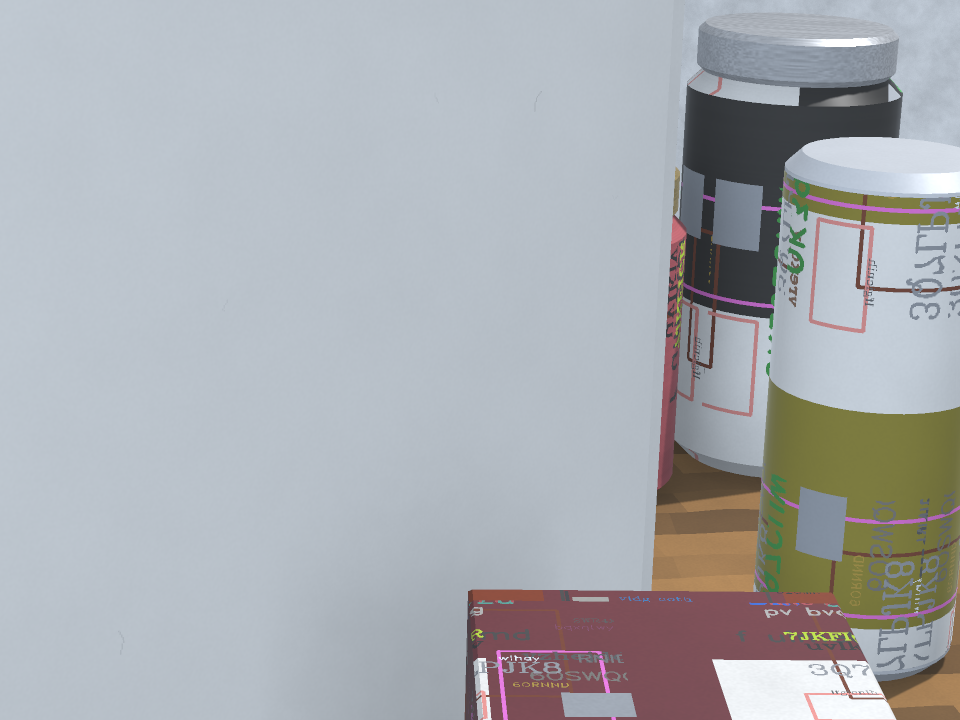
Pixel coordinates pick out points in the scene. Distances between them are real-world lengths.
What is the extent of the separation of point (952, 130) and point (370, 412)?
115.16 inches

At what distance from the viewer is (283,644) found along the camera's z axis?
0.39 metres

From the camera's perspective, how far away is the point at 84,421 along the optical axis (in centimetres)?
34.5

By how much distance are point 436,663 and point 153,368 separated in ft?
0.33

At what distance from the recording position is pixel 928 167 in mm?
485

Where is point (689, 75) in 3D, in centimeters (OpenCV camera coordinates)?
(35.1, -47.7, 335.8)

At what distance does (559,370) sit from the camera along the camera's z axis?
1.369 ft

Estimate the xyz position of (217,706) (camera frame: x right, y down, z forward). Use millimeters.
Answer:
(-50, 66, 380)

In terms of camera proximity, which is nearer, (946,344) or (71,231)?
(71,231)

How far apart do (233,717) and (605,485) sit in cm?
10.0

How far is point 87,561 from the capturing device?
353mm

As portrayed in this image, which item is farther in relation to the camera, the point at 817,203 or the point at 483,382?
the point at 817,203

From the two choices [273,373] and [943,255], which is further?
[943,255]

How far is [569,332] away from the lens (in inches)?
16.39

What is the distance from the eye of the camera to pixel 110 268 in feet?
1.12

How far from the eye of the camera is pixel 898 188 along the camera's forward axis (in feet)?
1.56

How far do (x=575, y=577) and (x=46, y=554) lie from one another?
132mm
